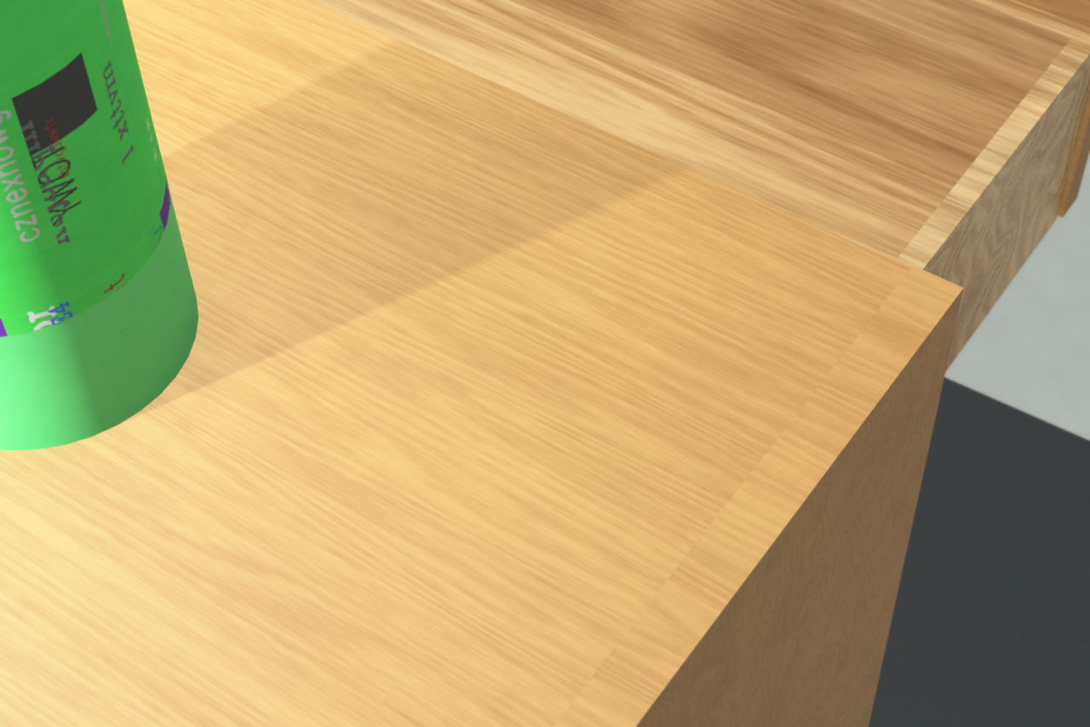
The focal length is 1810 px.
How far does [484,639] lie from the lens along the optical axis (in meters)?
0.39

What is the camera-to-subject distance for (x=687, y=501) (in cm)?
41.7

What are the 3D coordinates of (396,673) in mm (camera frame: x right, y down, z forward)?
(-32, 67, 389)

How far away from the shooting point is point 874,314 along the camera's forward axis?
0.45 m

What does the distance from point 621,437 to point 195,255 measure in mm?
126

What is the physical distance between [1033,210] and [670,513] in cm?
24.5

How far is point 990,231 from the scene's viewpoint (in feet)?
1.84

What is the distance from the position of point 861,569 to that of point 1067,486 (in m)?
0.56

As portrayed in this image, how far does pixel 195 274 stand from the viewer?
1.537 ft

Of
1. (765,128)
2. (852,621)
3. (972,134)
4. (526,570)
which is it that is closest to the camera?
(526,570)

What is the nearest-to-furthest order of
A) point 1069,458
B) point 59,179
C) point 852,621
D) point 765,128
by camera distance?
point 59,179, point 852,621, point 765,128, point 1069,458

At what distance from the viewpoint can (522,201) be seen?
483 millimetres

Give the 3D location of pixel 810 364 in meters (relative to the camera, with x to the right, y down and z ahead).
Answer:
(0.065, 0.000, 0.443)

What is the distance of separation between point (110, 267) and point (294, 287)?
6.9cm

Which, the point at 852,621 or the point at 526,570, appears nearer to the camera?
the point at 526,570

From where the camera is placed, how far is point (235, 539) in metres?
0.41

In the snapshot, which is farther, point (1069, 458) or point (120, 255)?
point (1069, 458)

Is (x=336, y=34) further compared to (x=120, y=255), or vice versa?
(x=336, y=34)

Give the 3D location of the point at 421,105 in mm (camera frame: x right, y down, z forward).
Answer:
(-35, -73, 510)

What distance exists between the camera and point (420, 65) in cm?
52.1

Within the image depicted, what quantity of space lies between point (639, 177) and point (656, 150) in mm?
179

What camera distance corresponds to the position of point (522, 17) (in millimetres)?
717
